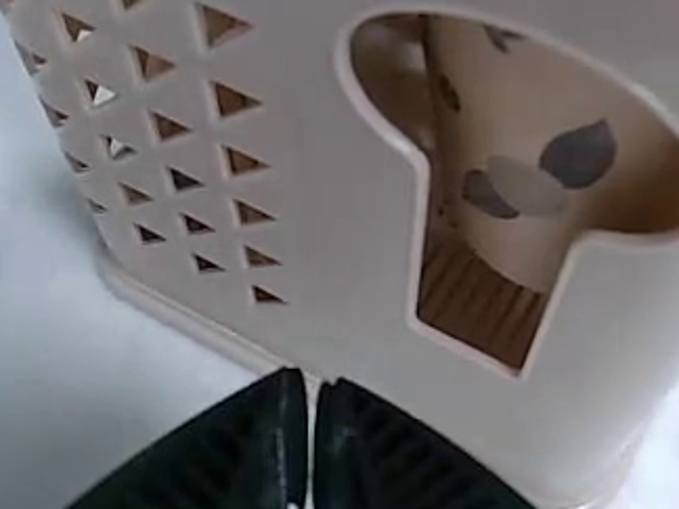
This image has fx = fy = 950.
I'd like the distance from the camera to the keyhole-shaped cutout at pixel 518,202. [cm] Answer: The depth is 14.0cm.
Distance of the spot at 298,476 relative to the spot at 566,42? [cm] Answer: ~7.0cm
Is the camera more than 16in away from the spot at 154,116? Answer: No.
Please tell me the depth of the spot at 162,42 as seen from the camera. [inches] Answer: Its depth is about 5.8in.
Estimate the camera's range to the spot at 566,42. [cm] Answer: 10.2cm or so.
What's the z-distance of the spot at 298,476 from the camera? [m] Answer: I'd say 0.134m.
